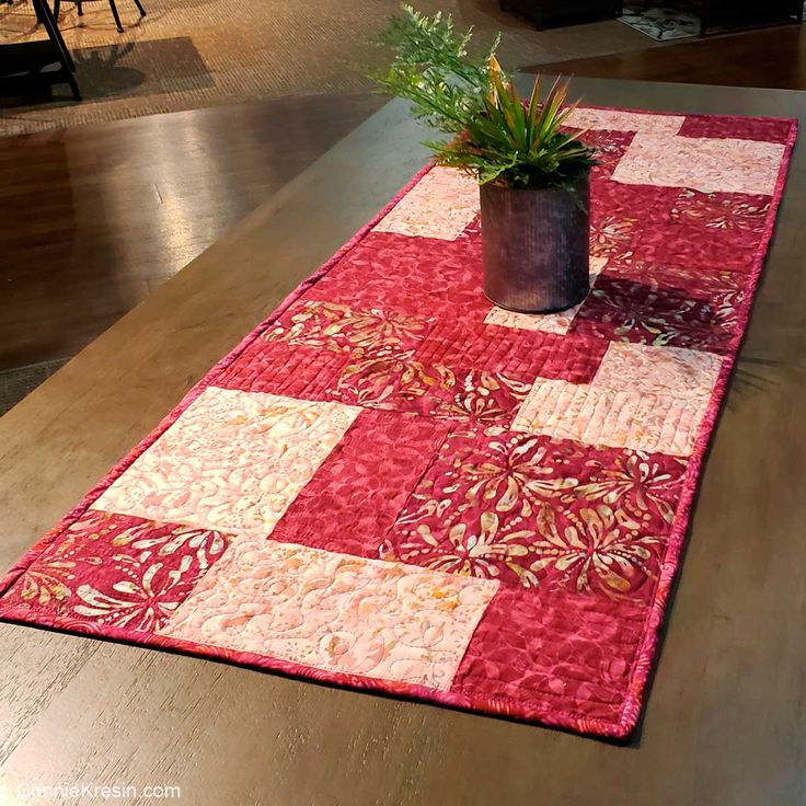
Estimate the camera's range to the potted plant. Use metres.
1.51 meters
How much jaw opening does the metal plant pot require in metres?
0.10 meters
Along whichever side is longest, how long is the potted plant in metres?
0.32 meters
